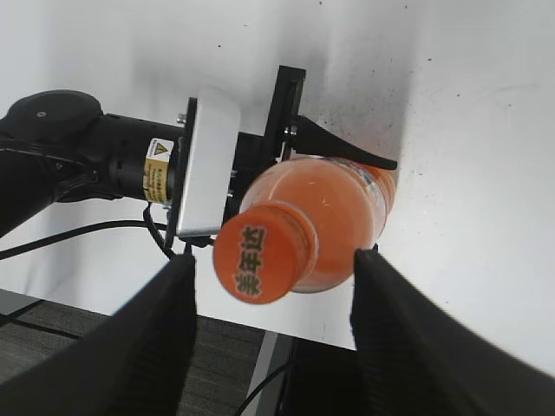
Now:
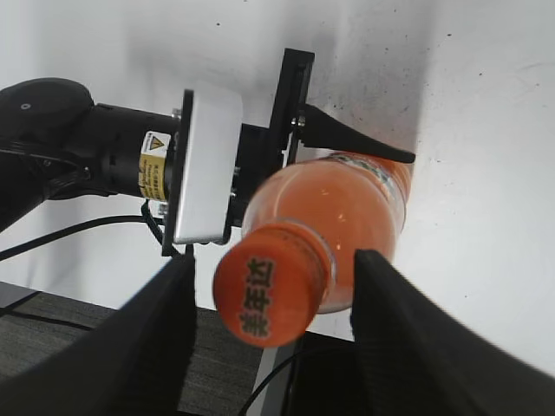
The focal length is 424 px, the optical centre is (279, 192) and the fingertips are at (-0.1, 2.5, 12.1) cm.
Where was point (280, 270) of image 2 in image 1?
[270, 236]
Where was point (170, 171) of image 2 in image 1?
[173, 173]
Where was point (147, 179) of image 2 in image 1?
[151, 182]
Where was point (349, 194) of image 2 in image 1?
[333, 185]
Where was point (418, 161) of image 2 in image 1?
[402, 174]
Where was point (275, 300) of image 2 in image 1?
[265, 261]
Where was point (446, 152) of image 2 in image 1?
[427, 165]
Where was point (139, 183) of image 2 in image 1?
[143, 185]
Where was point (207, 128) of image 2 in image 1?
[209, 131]
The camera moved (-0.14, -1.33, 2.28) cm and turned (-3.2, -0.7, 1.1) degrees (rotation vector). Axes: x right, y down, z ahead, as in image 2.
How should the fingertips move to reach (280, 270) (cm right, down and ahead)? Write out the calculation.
Match in image 1: (270, 236)
Lens distortion: small
Corrected for the turn = (270, 236) rotated by (3.2, 0.7, -1.1) degrees = (276, 212)
Shift in y = 212 - 270 = -58 px
Pixels from centre = 212 - 192 = 20 px
Depth = (focal length × move down - pixels from centre × move ahead) / shift = (424 × (-1.33) - 20 × 2.28) / (-58) = (-563.92 - 45.6) / (-58) = -609.52 / (-58) = 10.5 cm
Right of the camera = (x - centre x) × depth / focal length = (280 - 279) × 10.5 / 424 = 0.0 cm
Down from the camera = (y - centre y) × depth / focal length = (270 - 192) × 10.5 / 424 = 1.9 cm
Offset = (right, down, depth) - fingertips = (0.0, 1.9, 10.5) - (-0.1, 2.5, 12.1) = (0.1, -0.6, -1.6) cm
Would the fingertips close on that exact spot? maybe
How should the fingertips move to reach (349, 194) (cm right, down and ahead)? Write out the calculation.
Match in image 1: (333, 185)
Lens distortion: small
Corrected for the turn = (333, 185) rotated by (3.2, 0.7, -1.1) degrees = (338, 160)
Shift in y = 160 - 194 = -34 px
Pixels from centre = 160 - 192 = -32 px
Depth = (focal length × move down - pixels from centre × move ahead) / shift = (424 × (-1.33) - (-32) × 2.28) / (-34) = (-563.92 - (-72.96)) / (-34) = -490.96 / (-34) = 14.4 cm
Right of the camera = (x - centre x) × depth / focal length = (349 - 279) × 14.4 / 424 = 2.4 cm
Down from the camera = (y - centre y) × depth / focal length = (194 - 192) × 14.4 / 424 = 0.1 cm
Offset = (right, down, depth) - fingertips = (2.4, 0.1, 14.4) - (-0.1, 2.5, 12.1) = (2.5, -2.4, 2.3) cm
Would the fingertips close on that exact spot? no
